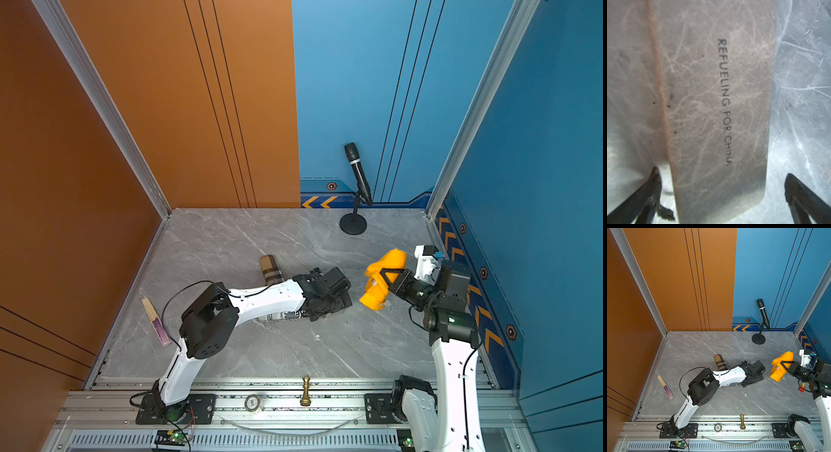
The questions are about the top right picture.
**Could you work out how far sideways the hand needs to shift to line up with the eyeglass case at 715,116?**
0.5 cm left

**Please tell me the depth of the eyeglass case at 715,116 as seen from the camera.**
7.2 cm

